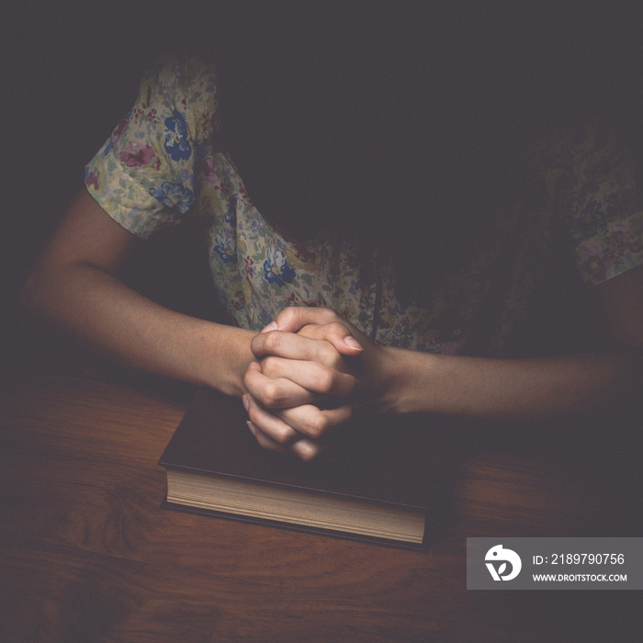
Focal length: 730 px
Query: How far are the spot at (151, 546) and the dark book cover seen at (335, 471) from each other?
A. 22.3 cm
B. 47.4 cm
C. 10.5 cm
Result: C. 10.5 cm
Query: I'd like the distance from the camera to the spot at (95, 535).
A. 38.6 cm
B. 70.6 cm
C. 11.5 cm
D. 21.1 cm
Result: A. 38.6 cm
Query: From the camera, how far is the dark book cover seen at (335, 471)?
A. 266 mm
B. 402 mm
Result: B. 402 mm
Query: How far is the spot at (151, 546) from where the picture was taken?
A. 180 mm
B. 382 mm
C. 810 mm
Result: B. 382 mm
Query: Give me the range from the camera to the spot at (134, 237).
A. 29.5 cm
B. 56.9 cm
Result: B. 56.9 cm
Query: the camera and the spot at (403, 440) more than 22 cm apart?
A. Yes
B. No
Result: A. Yes
